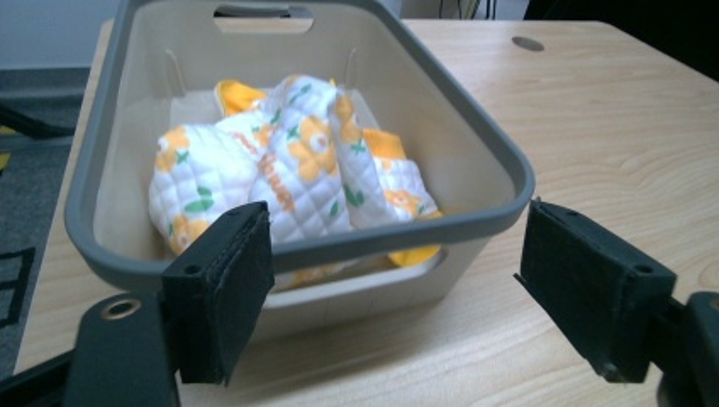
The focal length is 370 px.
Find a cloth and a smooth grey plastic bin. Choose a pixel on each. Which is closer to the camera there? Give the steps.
Cloth: at (285, 155), depth ≈ 16.0 cm
Smooth grey plastic bin: at (358, 48), depth ≈ 34.4 cm
Compare the depths: 16.0 < 34.4
Closer to the camera: cloth
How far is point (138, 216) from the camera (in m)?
0.181
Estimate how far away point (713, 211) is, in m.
0.324
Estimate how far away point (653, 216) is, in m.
0.308
